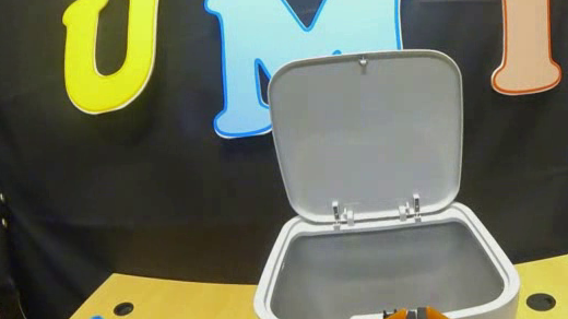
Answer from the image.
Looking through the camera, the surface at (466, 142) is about 524 mm away.
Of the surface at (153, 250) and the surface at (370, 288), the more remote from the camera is the surface at (153, 250).
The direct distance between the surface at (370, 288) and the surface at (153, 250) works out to 531 mm.
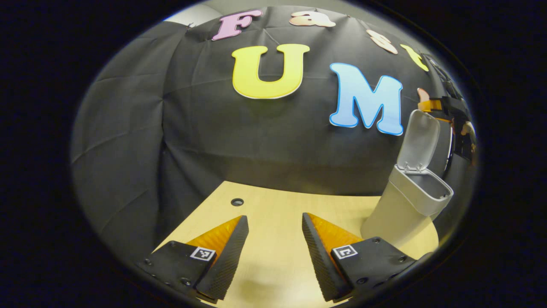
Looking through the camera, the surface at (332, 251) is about 63 mm away.
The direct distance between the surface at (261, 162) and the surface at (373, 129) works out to 534 mm.
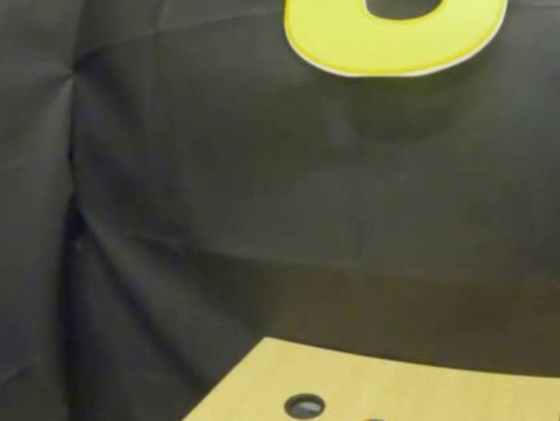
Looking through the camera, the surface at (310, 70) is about 551 mm away.
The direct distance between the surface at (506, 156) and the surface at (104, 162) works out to 694 mm.
